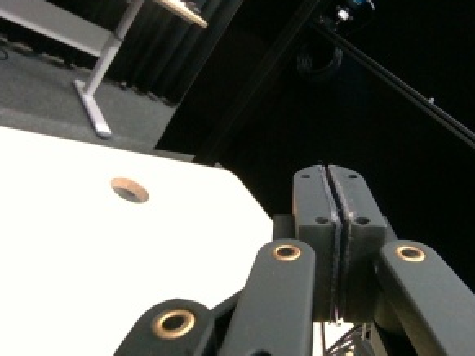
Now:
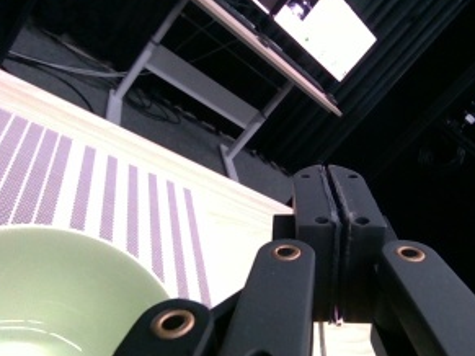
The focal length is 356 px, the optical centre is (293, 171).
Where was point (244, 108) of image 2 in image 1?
[92, 31]
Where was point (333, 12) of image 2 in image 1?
out of view
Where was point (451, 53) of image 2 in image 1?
out of view
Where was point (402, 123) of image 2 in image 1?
[273, 27]
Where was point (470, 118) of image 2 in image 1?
[344, 14]
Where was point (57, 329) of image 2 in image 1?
out of view
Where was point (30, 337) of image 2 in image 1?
out of view
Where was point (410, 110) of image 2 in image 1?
[280, 10]
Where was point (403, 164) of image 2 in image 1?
[283, 74]
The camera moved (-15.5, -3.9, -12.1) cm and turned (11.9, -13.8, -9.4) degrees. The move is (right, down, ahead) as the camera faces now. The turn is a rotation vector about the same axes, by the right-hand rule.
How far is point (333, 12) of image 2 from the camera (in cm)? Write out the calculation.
Match in image 1: out of view, so can't triangulate
Depth by eye ≈ 195.5 cm
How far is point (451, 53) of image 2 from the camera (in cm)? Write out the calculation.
Match in image 1: out of view, so can't triangulate
Depth by eye ≈ 155.5 cm
